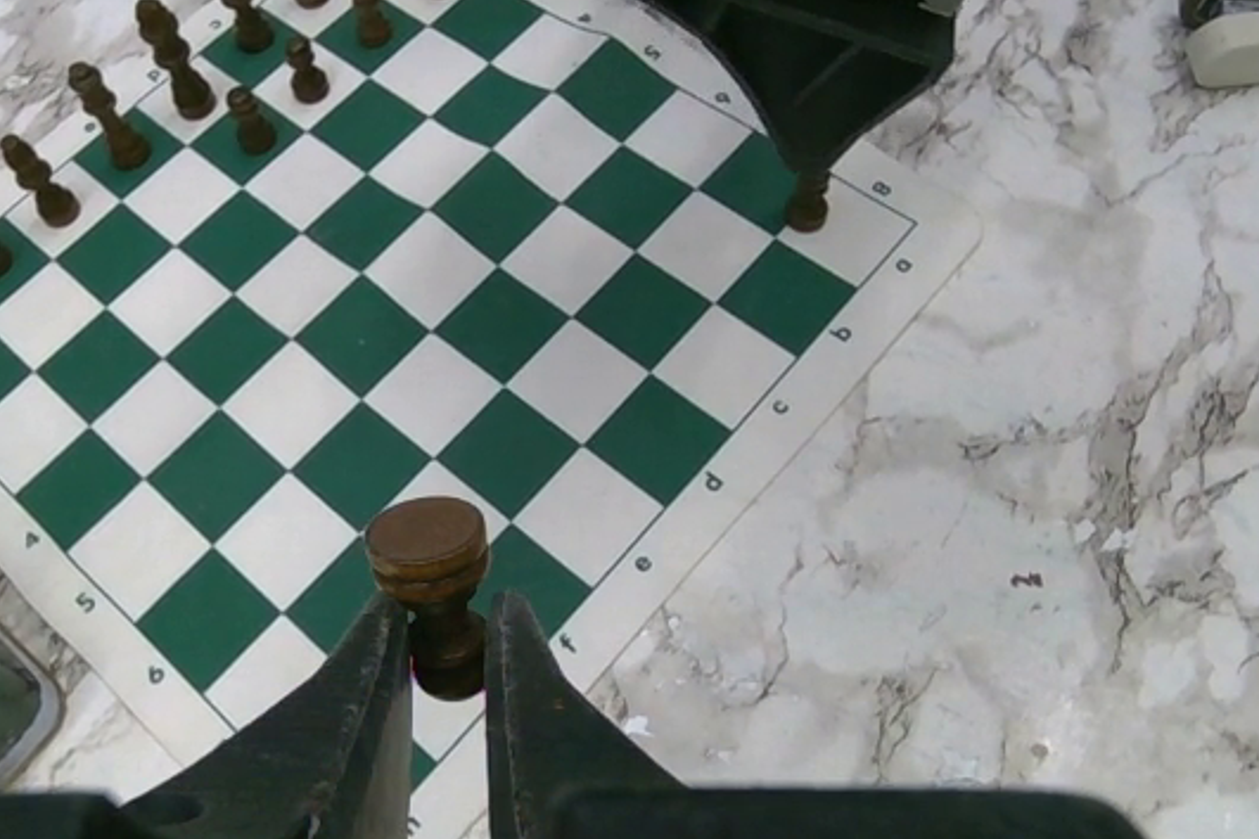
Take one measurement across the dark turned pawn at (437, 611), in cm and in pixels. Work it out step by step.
Real size ≈ 2.8 cm
Edges: (419, 501), (452, 700)
Size in the image = √((452 - 419)² + (700 - 501)²) = 202 px
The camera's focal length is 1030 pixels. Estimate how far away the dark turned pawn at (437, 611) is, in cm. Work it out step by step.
Depth = focal length · real size / size in the image = 1030 · 2.8 / 202 = 14.3 cm
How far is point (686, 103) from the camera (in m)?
0.415
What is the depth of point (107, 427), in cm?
38.2
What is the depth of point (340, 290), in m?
0.396
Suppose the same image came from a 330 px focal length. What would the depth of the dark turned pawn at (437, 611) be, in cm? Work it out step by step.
Depth = focal length · real size / size in the image = 330 · 2.8 / 202 = 4.6 cm
